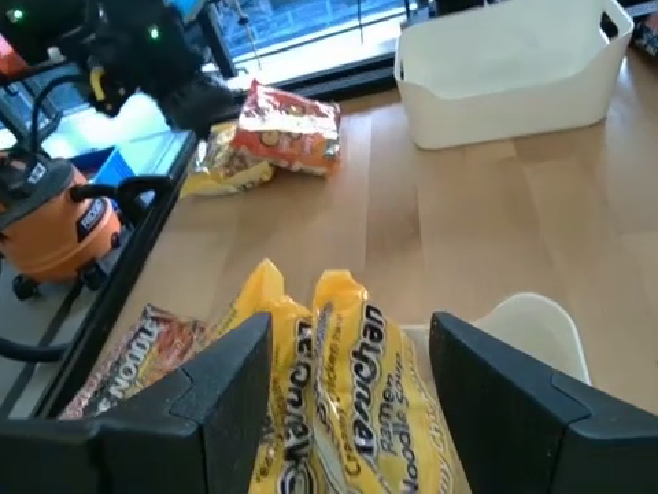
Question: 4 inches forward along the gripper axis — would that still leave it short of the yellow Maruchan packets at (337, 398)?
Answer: no

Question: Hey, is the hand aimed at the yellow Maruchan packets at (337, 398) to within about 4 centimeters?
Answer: no

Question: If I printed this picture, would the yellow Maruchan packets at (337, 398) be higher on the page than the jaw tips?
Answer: no

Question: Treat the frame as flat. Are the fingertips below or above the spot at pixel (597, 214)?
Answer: below

